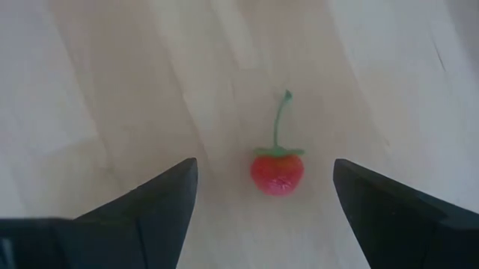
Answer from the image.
the green stem at (276, 151) forward offset from the jaw tips along the gripper's axis: 2.5 centimetres.
tool-frame planar gripper move to the green stem at (276, 151): Right 1.0 centimetres and up 0.1 centimetres.
